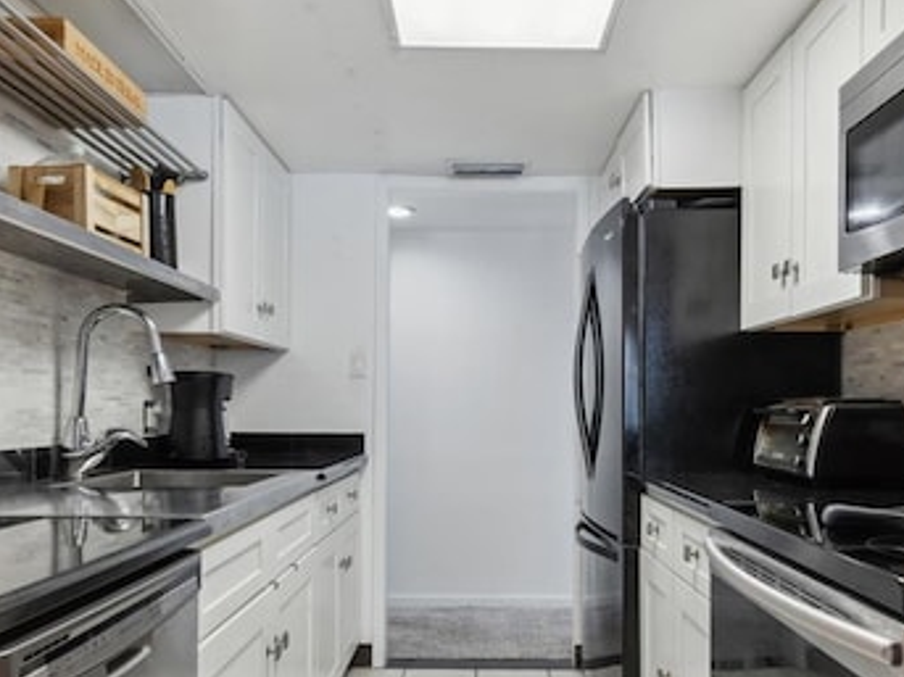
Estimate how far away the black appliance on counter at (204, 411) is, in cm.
244.9
